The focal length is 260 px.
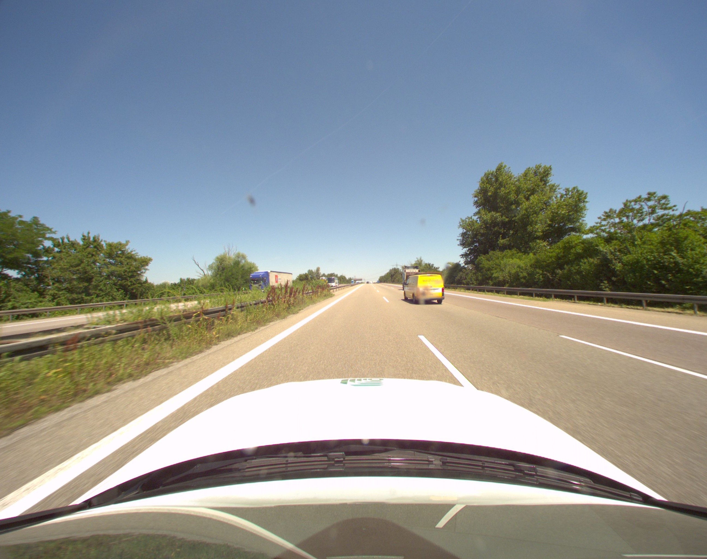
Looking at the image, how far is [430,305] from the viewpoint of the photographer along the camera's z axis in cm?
1581

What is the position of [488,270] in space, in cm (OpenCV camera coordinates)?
(1694, -97, 3441)

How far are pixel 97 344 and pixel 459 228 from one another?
46.9m

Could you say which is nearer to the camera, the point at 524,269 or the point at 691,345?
the point at 691,345

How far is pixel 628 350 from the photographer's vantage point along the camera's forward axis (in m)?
5.52

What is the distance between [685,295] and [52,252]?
46034mm

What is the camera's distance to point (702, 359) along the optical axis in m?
4.87

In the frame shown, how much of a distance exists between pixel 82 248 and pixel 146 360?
109 feet

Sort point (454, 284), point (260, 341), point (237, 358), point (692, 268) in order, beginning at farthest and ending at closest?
point (454, 284) → point (692, 268) → point (260, 341) → point (237, 358)

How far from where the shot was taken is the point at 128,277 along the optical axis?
95.6 ft

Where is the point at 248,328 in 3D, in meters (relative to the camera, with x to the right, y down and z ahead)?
(-3.62, 1.64, 8.72)

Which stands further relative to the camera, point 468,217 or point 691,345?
point 468,217

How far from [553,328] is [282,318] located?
31.5ft

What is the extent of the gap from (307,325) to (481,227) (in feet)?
134

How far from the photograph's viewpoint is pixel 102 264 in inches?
1084

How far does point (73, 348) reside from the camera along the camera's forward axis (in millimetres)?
3834

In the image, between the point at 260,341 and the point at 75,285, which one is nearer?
the point at 260,341

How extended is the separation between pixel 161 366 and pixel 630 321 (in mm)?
14195

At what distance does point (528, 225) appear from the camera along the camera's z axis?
3753cm

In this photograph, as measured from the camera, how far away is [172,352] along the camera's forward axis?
567 centimetres

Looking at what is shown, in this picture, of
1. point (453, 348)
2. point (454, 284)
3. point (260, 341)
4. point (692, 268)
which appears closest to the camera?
point (453, 348)

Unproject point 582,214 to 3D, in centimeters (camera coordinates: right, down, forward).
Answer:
(2958, -826, 3492)

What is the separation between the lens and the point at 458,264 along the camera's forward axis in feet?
156
